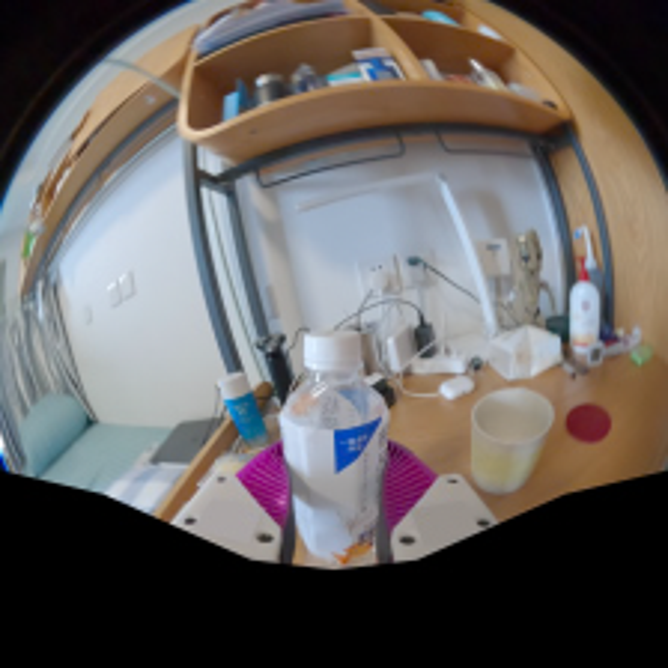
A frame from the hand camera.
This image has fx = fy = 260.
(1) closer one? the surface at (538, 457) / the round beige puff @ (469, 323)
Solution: No round beige puff in view
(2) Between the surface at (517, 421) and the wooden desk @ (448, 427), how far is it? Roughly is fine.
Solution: 12cm
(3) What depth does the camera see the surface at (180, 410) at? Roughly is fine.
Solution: 76cm
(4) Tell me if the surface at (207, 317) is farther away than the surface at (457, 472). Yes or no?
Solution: Yes
